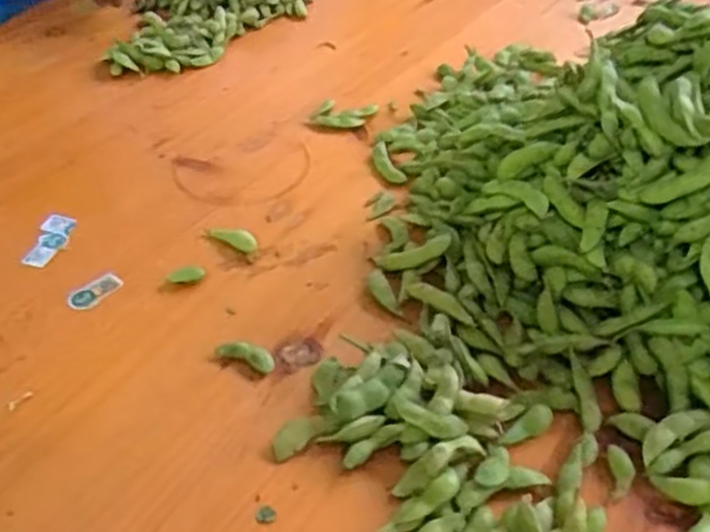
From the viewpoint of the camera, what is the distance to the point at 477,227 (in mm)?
469

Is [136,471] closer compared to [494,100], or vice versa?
[136,471]

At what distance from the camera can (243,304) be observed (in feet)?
1.510

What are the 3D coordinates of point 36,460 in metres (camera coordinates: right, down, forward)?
(-0.160, 0.097, 0.375)

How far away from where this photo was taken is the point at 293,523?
0.356 m

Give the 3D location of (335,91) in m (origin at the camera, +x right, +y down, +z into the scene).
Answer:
(-0.017, -0.150, 0.647)

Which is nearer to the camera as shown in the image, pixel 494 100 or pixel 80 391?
pixel 80 391

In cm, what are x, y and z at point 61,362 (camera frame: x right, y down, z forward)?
(-16.7, 5.5, 42.4)

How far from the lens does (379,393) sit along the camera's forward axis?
392 mm

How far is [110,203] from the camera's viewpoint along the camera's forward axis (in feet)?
1.733

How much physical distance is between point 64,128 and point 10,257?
156mm

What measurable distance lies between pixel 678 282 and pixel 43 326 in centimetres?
36.2

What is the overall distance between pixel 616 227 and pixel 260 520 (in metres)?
0.259

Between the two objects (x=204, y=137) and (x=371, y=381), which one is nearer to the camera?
(x=371, y=381)

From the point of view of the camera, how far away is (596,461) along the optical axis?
37.9cm

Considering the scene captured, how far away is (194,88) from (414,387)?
1.220 ft

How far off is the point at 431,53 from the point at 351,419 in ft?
1.368

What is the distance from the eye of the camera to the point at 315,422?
38.4 centimetres

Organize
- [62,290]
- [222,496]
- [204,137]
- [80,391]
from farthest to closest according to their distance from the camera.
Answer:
[204,137] > [62,290] > [80,391] > [222,496]

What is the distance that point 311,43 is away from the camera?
71.7cm

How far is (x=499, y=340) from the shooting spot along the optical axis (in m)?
0.425

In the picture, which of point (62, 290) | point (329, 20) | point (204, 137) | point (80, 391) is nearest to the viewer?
point (80, 391)

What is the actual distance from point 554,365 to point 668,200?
0.107m
